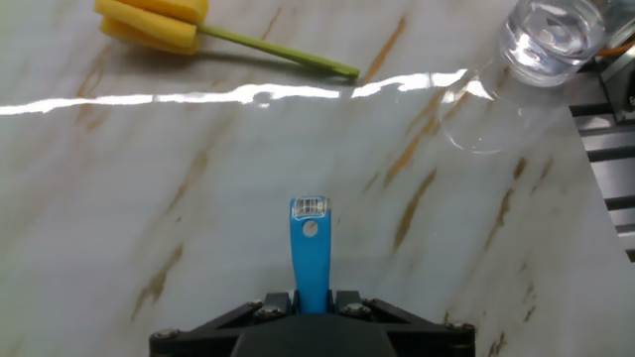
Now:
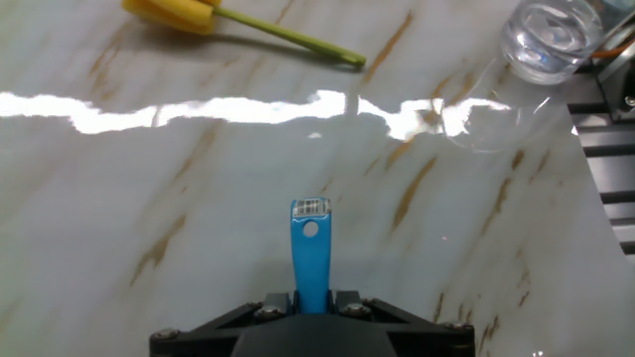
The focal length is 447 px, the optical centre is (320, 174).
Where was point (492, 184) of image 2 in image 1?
[494, 196]
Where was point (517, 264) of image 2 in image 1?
[522, 278]
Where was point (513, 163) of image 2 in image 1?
[515, 172]
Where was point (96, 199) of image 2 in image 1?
[90, 235]
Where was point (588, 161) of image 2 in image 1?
[592, 165]
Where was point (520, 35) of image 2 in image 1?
[519, 35]
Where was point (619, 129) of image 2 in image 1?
[623, 130]
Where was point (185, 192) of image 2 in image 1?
[180, 222]
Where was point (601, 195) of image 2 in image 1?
[606, 201]
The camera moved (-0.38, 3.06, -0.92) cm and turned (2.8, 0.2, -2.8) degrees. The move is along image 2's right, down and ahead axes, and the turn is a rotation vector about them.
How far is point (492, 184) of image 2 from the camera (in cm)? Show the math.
In image 1: (494, 196)
Lens distortion: small
With the camera's turn undone = (494, 196) rotated by (-2.8, -0.2, 2.8) degrees = (491, 226)
Parallax in y = 226 - 184 = 42 px
Pixels from centre = 226 - 174 = 52 px
Depth = (focal length · move down - pixels from centre · move ahead) / parallax = (447 · 3.06 - 52 · (-0.92)) / 42 = (1367.82 - (-47.84)) / 42 = 1415.66 / 42 = 33.7 cm
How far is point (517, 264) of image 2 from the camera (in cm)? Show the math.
In image 1: (522, 278)
Lens distortion: small
With the camera's turn undone = (522, 278) rotated by (-2.8, -0.2, 2.8) degrees = (517, 311)
Parallax in y = 311 - 264 = 47 px
Pixels from centre = 311 - 174 = 137 px
Depth = (focal length · move down - pixels from centre · move ahead) / parallax = (447 · 3.06 - 137 · (-0.92)) / 47 = (1367.82 - (-126.04)) / 47 = 1493.86 / 47 = 31.8 cm
